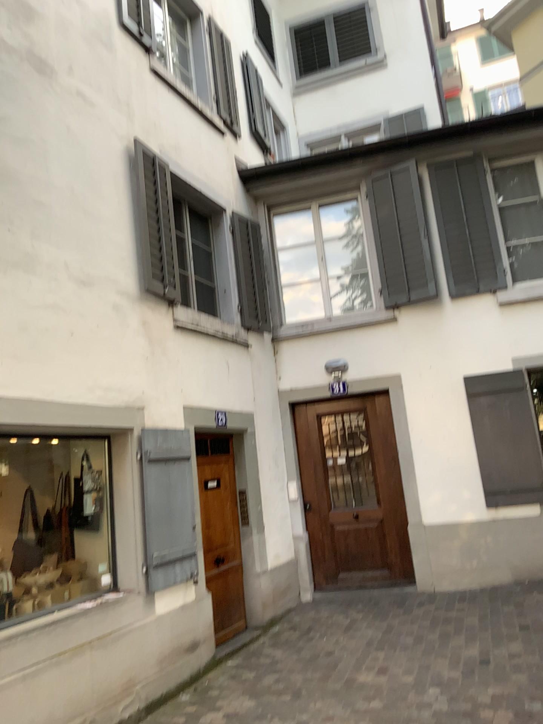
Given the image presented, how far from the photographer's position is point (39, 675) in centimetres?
345

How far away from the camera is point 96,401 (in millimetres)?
4289

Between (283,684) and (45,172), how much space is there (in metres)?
4.00

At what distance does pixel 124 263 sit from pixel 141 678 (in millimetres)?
3119

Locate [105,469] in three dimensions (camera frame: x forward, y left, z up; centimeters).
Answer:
(464, 129, -84)

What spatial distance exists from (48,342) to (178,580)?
84.4 inches

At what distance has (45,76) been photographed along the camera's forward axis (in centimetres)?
437

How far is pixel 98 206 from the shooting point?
15.6ft

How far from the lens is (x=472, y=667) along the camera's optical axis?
4113 millimetres

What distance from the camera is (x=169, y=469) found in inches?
189

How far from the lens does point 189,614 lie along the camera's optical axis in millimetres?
4859

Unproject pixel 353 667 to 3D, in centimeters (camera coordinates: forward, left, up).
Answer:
(445, -60, -227)

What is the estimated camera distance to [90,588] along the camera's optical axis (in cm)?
429

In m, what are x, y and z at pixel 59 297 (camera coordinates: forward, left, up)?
(4.16, 1.47, 0.43)

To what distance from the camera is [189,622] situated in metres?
4.85
